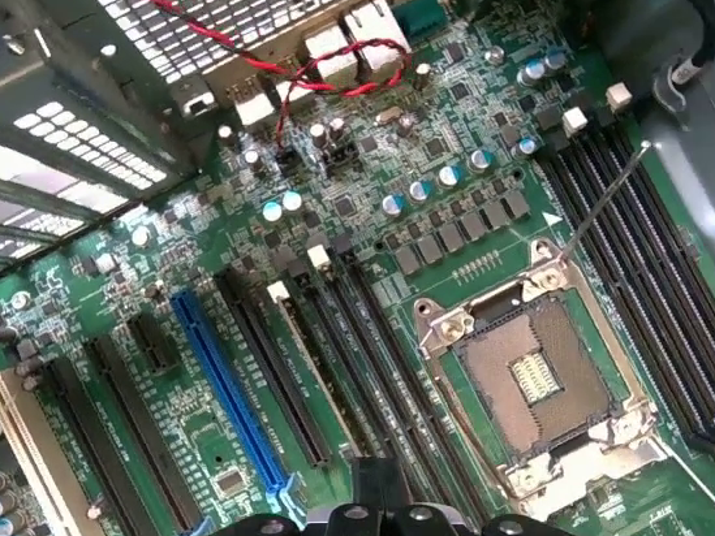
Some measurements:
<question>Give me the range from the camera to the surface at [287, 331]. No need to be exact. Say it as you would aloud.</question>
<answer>two hundred seventeen millimetres</answer>
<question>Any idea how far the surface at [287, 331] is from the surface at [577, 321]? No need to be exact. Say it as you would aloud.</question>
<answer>one hundred twenty-four millimetres</answer>
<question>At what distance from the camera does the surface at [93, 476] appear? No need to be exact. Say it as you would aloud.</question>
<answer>two hundred eleven millimetres</answer>
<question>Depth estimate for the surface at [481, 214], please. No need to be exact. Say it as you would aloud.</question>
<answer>two hundred nineteen millimetres</answer>
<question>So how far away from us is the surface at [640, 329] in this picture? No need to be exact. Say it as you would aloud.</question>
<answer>two hundred eighteen millimetres</answer>
